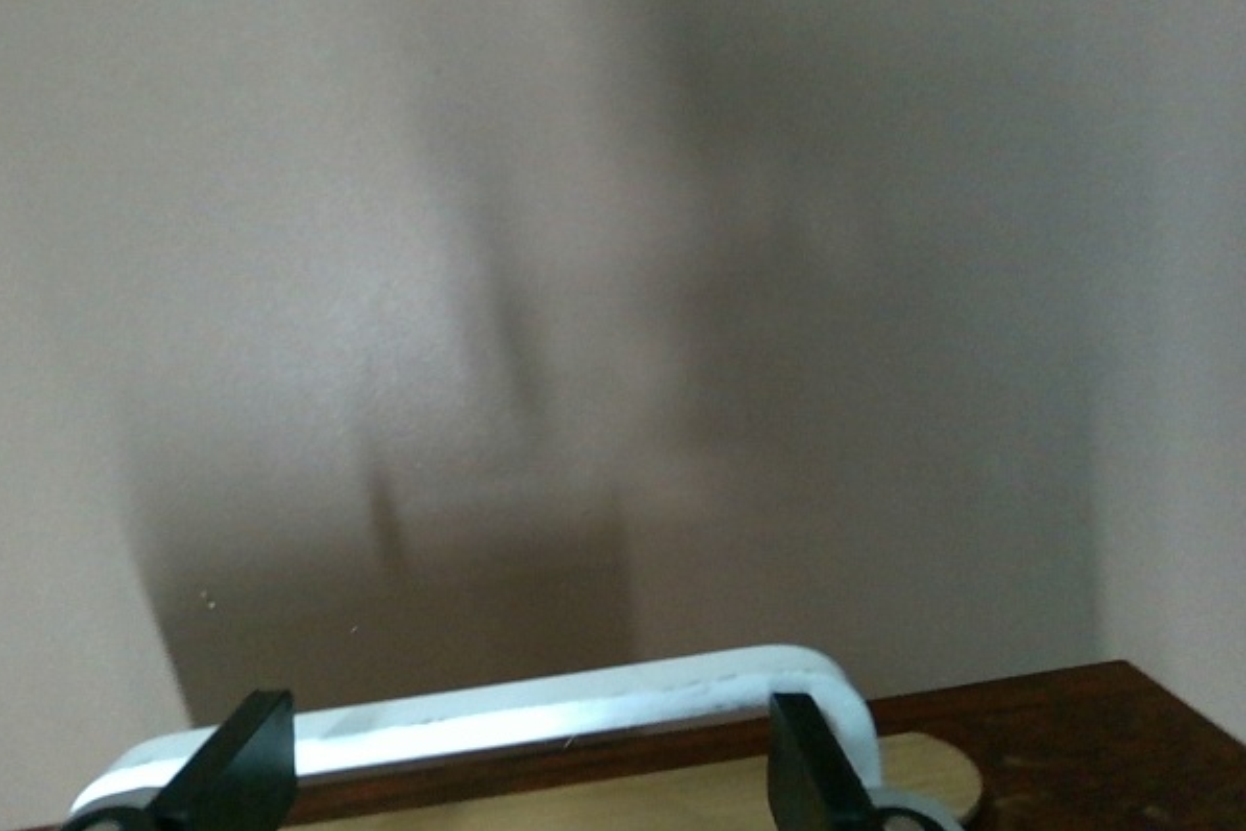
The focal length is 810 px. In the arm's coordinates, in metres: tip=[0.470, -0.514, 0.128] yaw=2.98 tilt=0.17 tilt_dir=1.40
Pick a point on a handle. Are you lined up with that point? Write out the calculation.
Handle: pixel (537, 704)
Where the gripper would land: (533, 713)
Offset right in the image ≈ 0.001 m
Offset up in the image ≈ 0.004 m
Image right, in the arm's axes = (cos(yaw), sin(yaw)) = (cos(2.98), sin(2.98)) = (-0.987, 0.161)
Image up, in the arm's axes = (-sin(yaw), cos(yaw)) = (-0.161, -0.987)
Move = offset right * image right + offset up * image up = 0.001 * (-0.987, 0.161) + 0.004 * (-0.161, -0.987) = (-0.002, -0.004) m
Target = tip + move = (0.470, -0.514) + (-0.002, -0.004) = (0.468, -0.518) m
Length of the move = sqrt((-0.002)^2 + (-0.004)^2) = 0.004 m
Lined up (within 0.02 m)? 0.004 < 0.02, so yes
